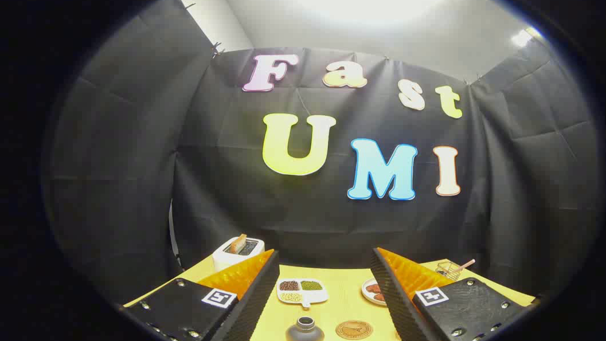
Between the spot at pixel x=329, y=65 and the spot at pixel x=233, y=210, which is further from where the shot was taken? the spot at pixel x=329, y=65
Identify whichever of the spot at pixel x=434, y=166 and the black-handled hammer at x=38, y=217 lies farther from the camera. I can't answer that: there isn't a black-handled hammer in the photo.
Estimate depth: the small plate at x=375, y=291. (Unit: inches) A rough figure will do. 17 inches
